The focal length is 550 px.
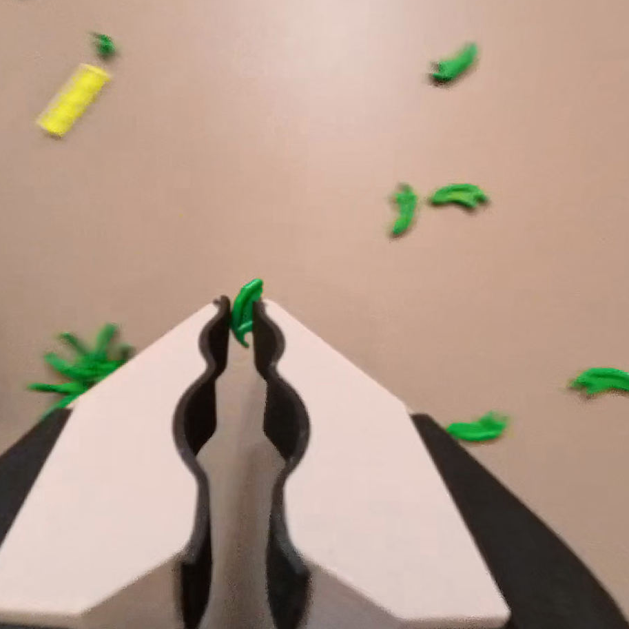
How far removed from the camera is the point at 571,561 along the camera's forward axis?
7.3 cm

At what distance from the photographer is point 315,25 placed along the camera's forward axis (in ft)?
0.73

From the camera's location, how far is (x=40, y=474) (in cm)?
7.6

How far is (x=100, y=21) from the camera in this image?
0.755 feet

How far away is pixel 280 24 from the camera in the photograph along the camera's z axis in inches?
8.82

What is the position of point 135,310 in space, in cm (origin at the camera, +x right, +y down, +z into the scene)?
(-6.9, -0.1, 20.1)

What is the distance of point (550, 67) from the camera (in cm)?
21.3

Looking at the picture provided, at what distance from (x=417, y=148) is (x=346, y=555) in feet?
0.55

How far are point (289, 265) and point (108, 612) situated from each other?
0.499 ft

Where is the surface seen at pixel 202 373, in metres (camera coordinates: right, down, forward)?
(-0.022, 0.011, 0.101)

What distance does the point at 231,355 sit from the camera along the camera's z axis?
0.642 ft

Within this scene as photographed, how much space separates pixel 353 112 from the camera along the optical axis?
0.21 meters

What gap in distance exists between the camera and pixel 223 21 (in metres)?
0.23

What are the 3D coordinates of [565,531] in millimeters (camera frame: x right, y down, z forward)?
(74, 67, 177)
